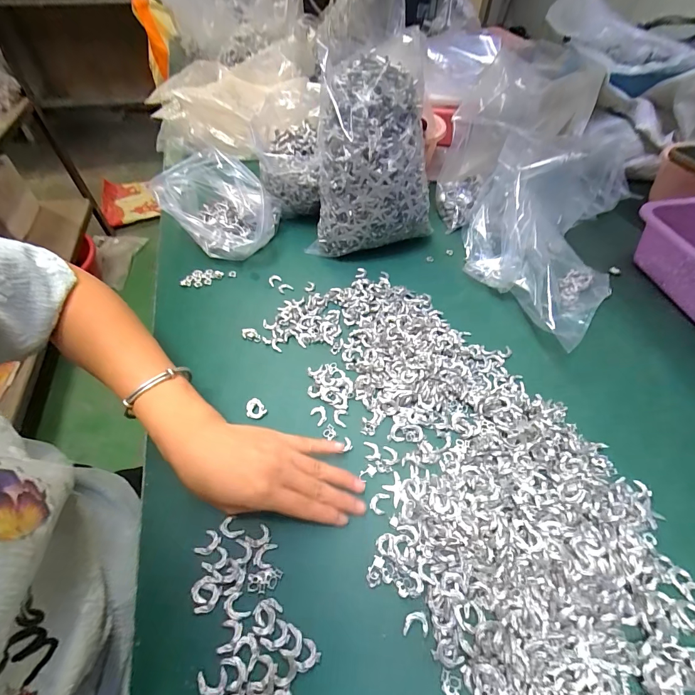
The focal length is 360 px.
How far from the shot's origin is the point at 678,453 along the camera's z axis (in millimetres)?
356

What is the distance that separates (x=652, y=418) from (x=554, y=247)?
0.281m

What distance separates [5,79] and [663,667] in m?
1.921

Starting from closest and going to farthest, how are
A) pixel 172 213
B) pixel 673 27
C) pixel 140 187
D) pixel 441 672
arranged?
pixel 441 672 < pixel 172 213 < pixel 673 27 < pixel 140 187

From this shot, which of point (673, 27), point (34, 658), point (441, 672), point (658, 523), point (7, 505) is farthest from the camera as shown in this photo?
point (673, 27)

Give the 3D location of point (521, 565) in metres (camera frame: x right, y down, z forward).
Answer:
(0.133, 0.167, 0.272)

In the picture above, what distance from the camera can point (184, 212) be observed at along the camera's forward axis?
18.66 inches

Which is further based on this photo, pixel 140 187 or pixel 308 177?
pixel 140 187

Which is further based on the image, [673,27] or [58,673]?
[673,27]

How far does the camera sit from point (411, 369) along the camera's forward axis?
0.387 meters

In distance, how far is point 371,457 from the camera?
33.9 cm

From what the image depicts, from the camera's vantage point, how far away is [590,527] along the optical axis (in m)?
0.290

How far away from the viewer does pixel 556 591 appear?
10.26 inches

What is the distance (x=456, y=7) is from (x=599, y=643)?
4.603 feet

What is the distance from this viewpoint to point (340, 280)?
0.491 meters

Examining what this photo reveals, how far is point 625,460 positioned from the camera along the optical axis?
344mm

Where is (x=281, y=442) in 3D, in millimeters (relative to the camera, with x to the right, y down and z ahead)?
(-57, 81, 305)

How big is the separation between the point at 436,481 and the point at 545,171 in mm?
467

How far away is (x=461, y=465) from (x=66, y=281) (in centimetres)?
38.8

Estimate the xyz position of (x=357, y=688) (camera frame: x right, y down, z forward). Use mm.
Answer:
(7, 228, 238)

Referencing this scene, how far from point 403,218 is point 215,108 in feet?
1.469

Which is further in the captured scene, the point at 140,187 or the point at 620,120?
the point at 140,187

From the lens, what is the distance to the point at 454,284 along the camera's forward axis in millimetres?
498
